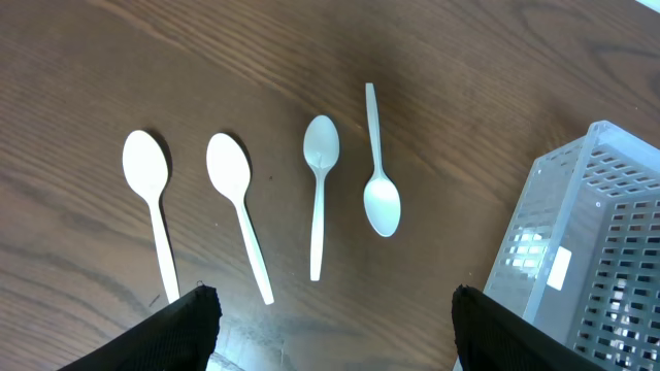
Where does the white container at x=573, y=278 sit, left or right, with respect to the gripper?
right

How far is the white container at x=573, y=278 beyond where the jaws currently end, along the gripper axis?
21.1 centimetres

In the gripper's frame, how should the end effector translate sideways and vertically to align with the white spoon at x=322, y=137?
1.1 centimetres to the left, 3.7 centimetres down

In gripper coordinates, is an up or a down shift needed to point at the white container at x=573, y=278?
down

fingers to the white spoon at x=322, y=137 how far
26.9 centimetres

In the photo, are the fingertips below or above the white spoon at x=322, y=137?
below

